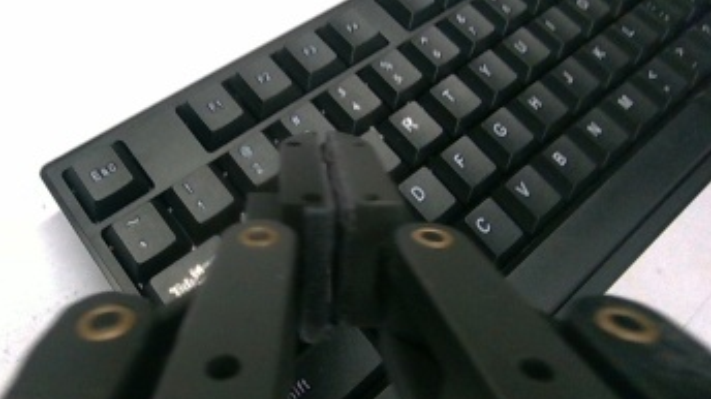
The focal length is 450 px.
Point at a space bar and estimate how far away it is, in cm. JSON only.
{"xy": [590, 236], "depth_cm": 13.3}
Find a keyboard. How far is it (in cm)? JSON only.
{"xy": [526, 81], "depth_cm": 15.6}
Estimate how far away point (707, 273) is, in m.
0.152
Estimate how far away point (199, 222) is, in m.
0.121
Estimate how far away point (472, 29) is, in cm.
15.7
